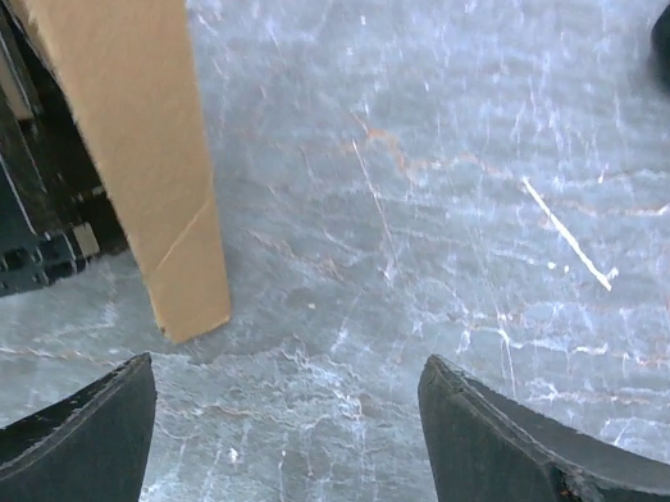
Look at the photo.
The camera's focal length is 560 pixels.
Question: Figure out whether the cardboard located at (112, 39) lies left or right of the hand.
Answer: left

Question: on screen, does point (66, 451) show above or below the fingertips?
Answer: below

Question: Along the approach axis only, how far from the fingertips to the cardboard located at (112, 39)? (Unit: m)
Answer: 0.050 m

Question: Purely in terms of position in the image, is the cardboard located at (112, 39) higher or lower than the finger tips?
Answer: higher

